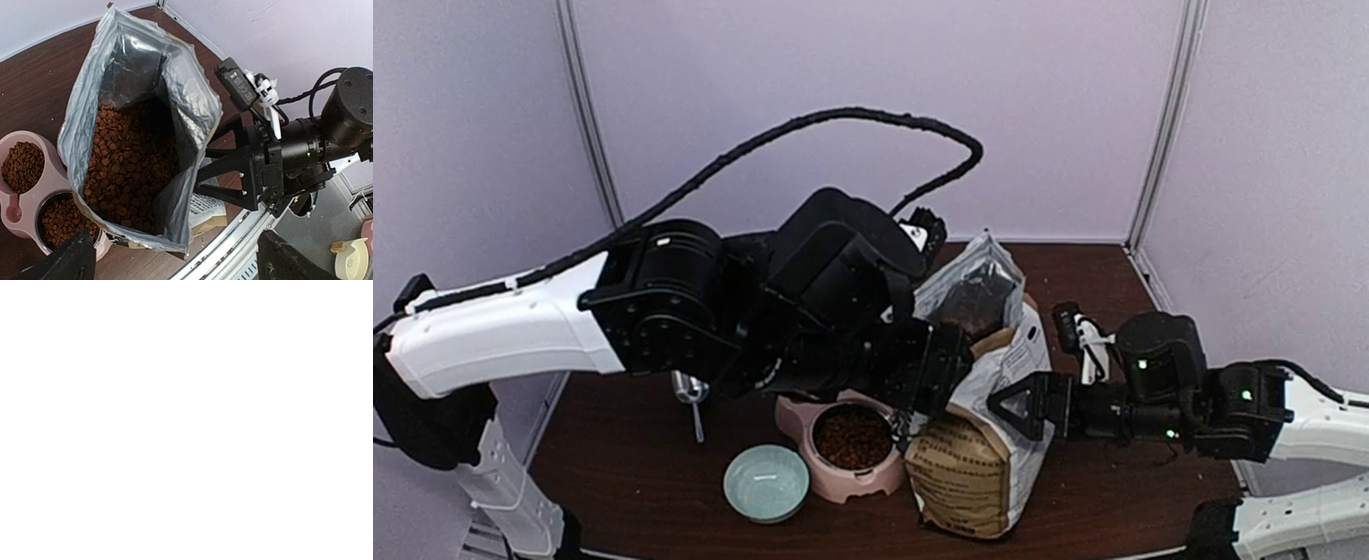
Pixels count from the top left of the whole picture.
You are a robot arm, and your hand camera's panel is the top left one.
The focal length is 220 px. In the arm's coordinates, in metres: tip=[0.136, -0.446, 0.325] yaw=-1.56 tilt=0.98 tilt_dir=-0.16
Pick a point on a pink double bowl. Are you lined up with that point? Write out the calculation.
Pink double bowl: at (12, 213)
Going straight down, the gripper lands at: (135, 245)
Gap right in the picture ≈ -0.230 m
Gap up in the picture ≈ 0.020 m
Picture right, in the arm's axes = (cos(yaw), sin(yaw)) = (cos(-1.56), sin(-1.56)) = (0.011, -1.000)
Picture up, in the arm's axes = (-sin(yaw), cos(yaw)) = (1.000, 0.011)
Move = gap right × picture right + gap up × picture up = -0.230 × (0.011, -1.000) + 0.020 × (1.000, 0.011) = (0.017, 0.230) m
Goal = tip + move = (0.136, -0.446) + (0.017, 0.230) = (0.153, -0.216) m
Length of the move = √(0.017² + 0.230²) = 0.231 m
Lined up (within 0.02 m)? 0.231 ≥ 0.02, so no
